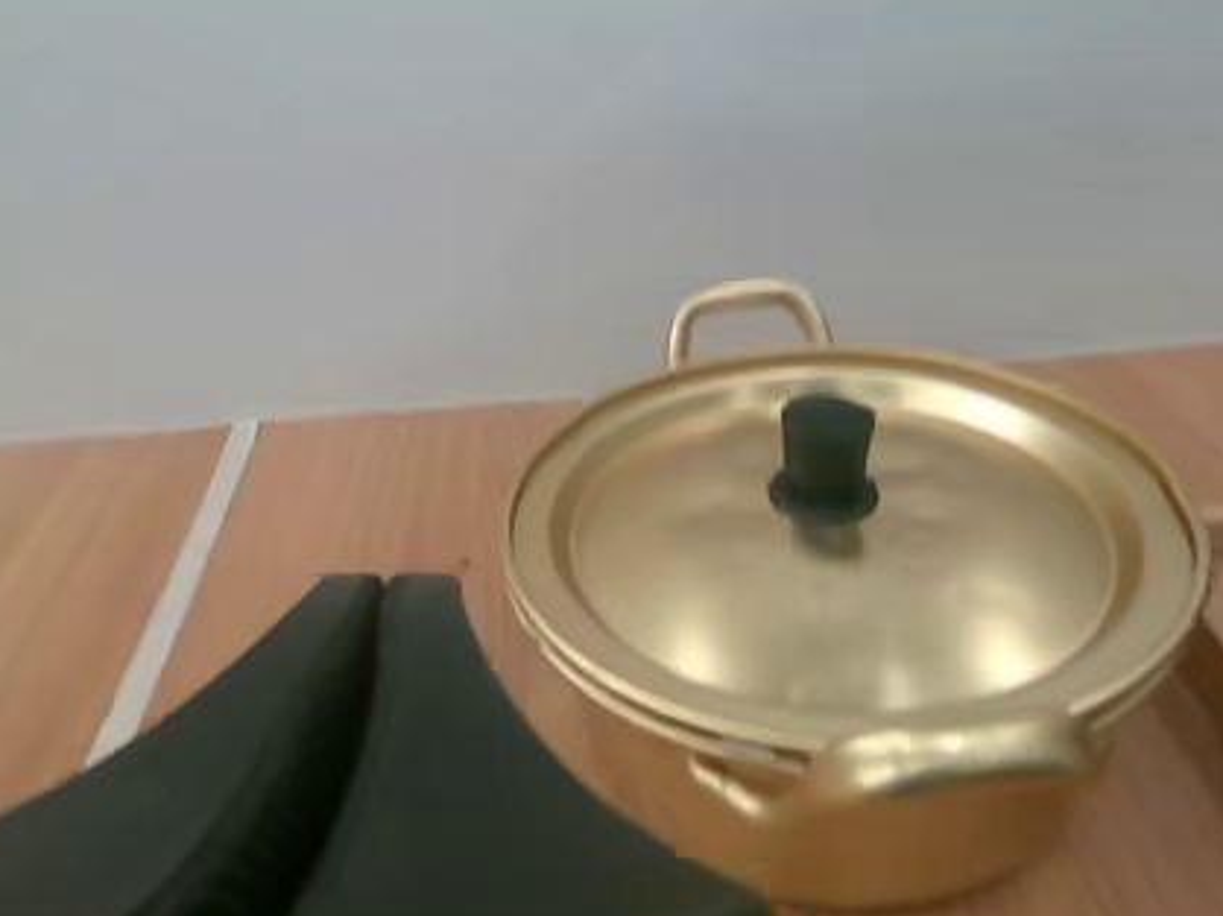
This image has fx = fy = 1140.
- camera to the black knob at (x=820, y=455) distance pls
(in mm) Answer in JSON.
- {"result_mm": 277}
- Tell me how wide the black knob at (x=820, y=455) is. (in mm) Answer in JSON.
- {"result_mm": 20}
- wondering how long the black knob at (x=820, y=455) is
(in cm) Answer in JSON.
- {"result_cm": 3.2}
